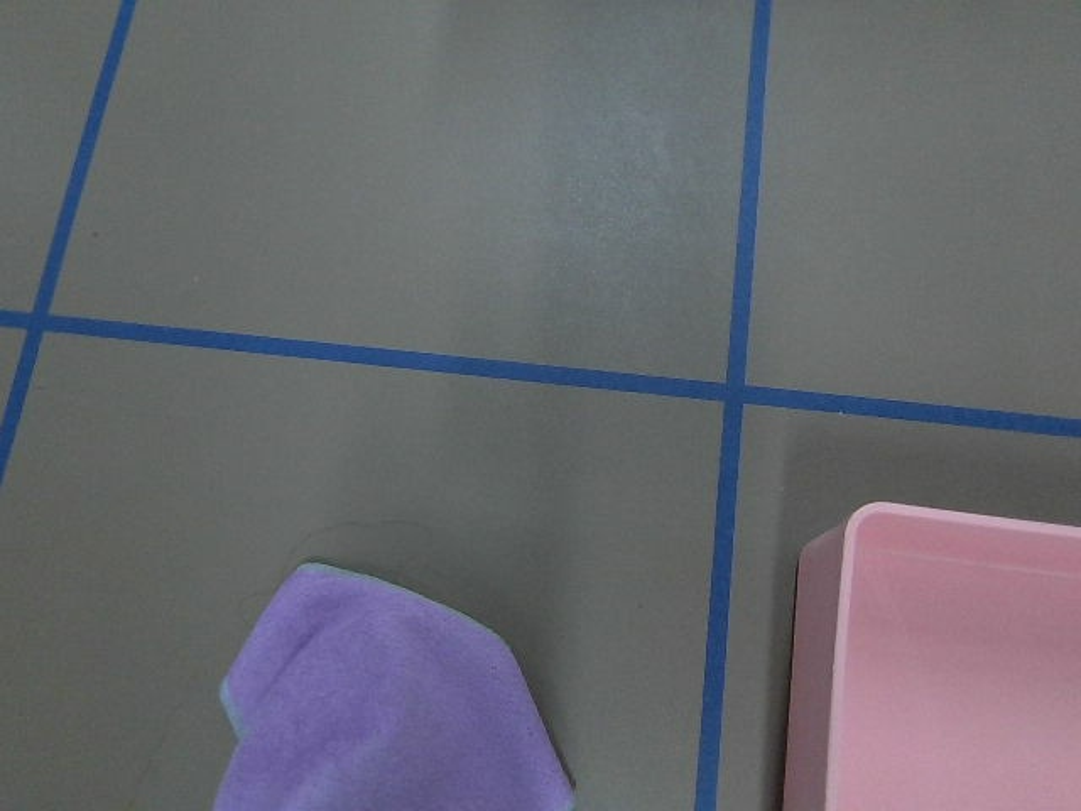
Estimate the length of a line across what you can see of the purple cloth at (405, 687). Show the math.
Real size ~ 15.3 cm
Opposite edges: (222, 687), (526, 687)
Size in the image = 526 - 222 = 304 px
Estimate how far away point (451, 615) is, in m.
0.391
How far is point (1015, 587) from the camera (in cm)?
38.9
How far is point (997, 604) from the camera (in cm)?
38.8
